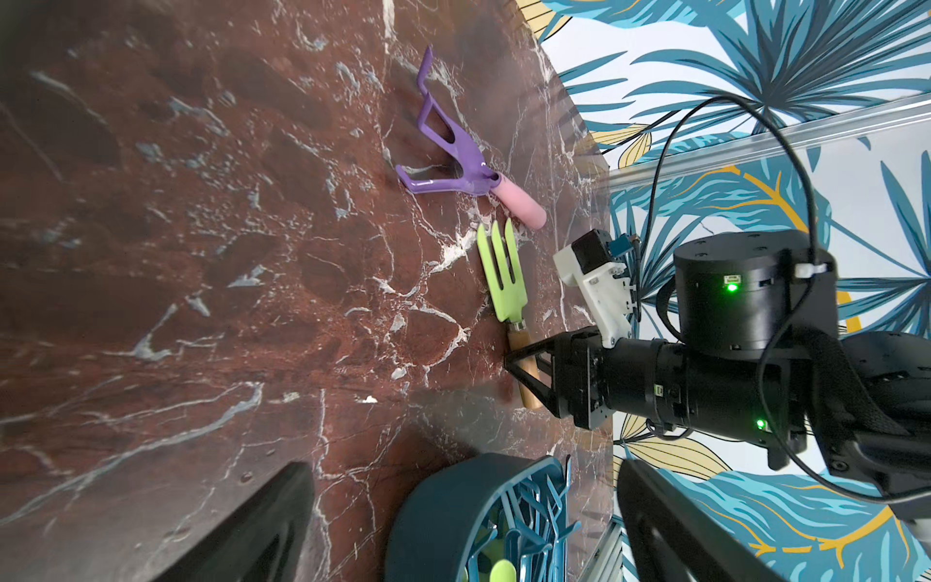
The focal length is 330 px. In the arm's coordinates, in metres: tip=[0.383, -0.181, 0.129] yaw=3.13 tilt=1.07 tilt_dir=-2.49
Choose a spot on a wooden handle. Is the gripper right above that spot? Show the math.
Wooden handle: pixel (519, 338)
Spot straight below the gripper: (276, 416)
Offset right in the image ≈ 0.237 m
Offset up in the image ≈ 0.028 m
Image right, in the arm's axes = (cos(yaw), sin(yaw)) = (cos(3.13), sin(3.13)) = (-1.000, 0.012)
Image up, in the arm's axes = (-sin(yaw), cos(yaw)) = (-0.012, -1.000)
Move = offset right × image right + offset up × image up = 0.237 × (-1.000, 0.012) + 0.028 × (-0.012, -1.000) = (-0.237, -0.025) m
Target = tip + move = (0.383, -0.181) + (-0.237, -0.025) = (0.146, -0.206) m
Distance to move = √((-0.237)² + (-0.025)²) = 0.238 m
Lined up (within 0.02 m)? 0.238 ≥ 0.02, so no
